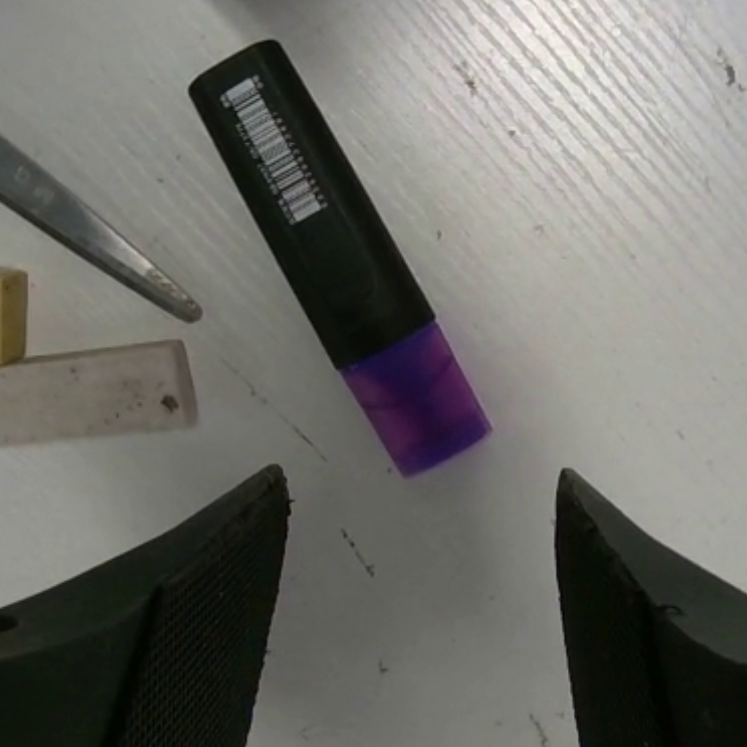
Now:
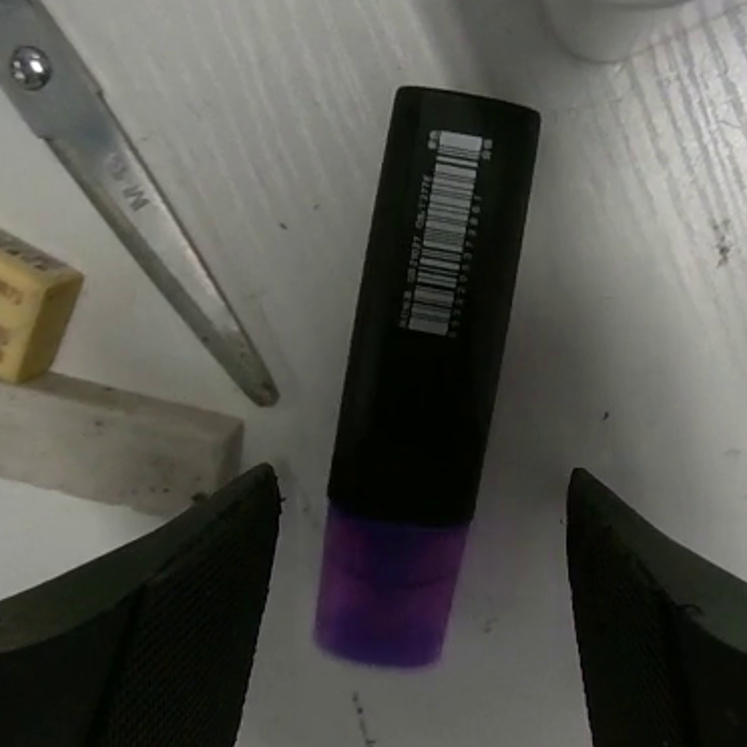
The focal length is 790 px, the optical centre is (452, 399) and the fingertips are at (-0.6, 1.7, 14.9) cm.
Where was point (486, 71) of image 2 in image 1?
[262, 17]
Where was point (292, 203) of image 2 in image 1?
[159, 161]
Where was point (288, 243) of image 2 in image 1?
[167, 191]
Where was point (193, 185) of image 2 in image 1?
[84, 173]
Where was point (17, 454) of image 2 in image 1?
[20, 421]
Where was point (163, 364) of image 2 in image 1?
[107, 318]
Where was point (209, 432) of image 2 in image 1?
[158, 347]
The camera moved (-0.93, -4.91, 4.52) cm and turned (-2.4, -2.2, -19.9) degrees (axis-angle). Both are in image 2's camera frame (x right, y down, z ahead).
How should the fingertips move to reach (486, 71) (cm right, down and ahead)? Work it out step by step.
Match in image 1: (262, 17)
Lens distortion: small
Without the rotation = (262, 17) rotated by (2.4, 2.2, 19.9) degrees = (438, -60)
Parallax in y = -60 − 71 = -131 px
Pixels from centre = -60 − 399 = -459 px
Depth = (focal length × move down − pixels from centre × move ahead) ÷ parallax = (790 × (-4.91) − (-459) × 4.52) ÷ (-131) = (-3878.9 − (-2074.68)) ÷ (-131) = -1804.22 ÷ (-131) = 13.8 cm
Right of the camera = (x − centre x) × depth ÷ focal length = (486 − 452) × 13.8 ÷ 790 = 0.6 cm
Down from the camera = (y − centre y) × depth ÷ focal length = (71 − 399) × 13.8 ÷ 790 = -5.7 cm
From the fingertips = (right, down, depth) − fingertips = (0.6, -5.7, 13.8) − (-0.6, 1.7, 14.9) = (1.2, -7.4, -1.1) cm
Would closing now pinch that exact spot? no
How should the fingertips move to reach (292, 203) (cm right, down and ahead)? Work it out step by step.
Match in image 1: (159, 161)
Lens distortion: small
Without the rotation = (159, 161) rotated by (2.4, 2.2, 19.9) degrees = (292, 47)
Parallax in y = 47 − 203 = -156 px
Pixels from centre = 47 − 399 = -352 px
Depth = (focal length × move down − pixels from centre × move ahead) ÷ parallax = (790 × (-4.91) − (-352) × 4.52) ÷ (-156) = (-3878.9 − (-1591.04)) ÷ (-156) = -2287.86 ÷ (-156) = 14.7 cm
Right of the camera = (x − centre x) × depth ÷ focal length = (292 − 452) × 14.7 ÷ 790 = -3.0 cm
Down from the camera = (y − centre y) × depth ÷ focal length = (203 − 399) × 14.7 ÷ 790 = -3.6 cm
From the fingertips = (right, down, depth) − fingertips = (-3.0, -3.6, 14.7) − (-0.6, 1.7, 14.9) = (-2.4, -5.3, -0.2) cm
Would closing now pinch that exact spot? no
